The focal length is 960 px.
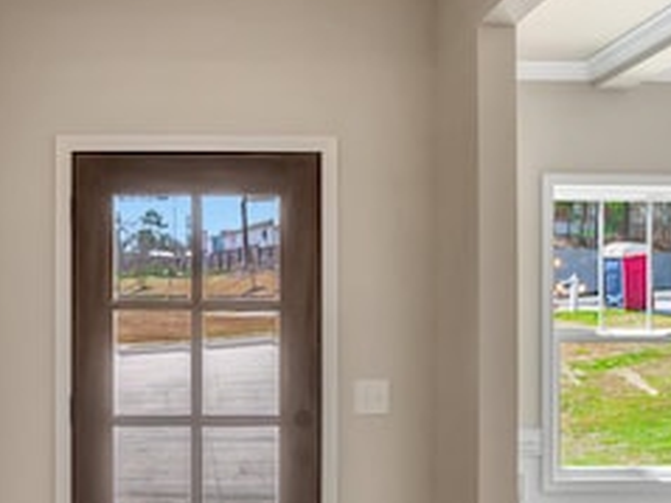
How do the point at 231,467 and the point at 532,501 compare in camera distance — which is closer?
the point at 231,467

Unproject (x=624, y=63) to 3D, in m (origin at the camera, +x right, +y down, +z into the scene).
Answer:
(1.31, -0.86, 4.78)

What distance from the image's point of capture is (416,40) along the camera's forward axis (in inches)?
147

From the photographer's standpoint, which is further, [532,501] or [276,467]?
[532,501]

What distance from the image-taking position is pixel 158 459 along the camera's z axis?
3.46 meters

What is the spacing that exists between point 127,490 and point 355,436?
870 mm

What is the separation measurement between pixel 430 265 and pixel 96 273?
1.25 meters

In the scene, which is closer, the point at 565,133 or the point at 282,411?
the point at 282,411

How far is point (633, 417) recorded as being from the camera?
5.26 meters

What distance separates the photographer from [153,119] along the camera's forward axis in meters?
3.53

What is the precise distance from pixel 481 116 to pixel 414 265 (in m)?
0.69

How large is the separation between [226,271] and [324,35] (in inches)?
37.5

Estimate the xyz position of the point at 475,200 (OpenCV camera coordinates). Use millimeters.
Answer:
(433, -155, 3190)

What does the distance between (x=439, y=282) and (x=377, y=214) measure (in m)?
0.34

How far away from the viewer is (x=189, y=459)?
3.48 m

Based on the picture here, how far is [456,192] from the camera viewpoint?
3419 millimetres

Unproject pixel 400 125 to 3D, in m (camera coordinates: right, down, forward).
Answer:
(0.22, -0.47, 3.69)

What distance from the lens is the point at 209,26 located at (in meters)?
3.58

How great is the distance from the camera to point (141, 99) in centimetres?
353

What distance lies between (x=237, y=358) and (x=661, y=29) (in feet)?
7.84

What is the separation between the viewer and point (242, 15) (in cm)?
361
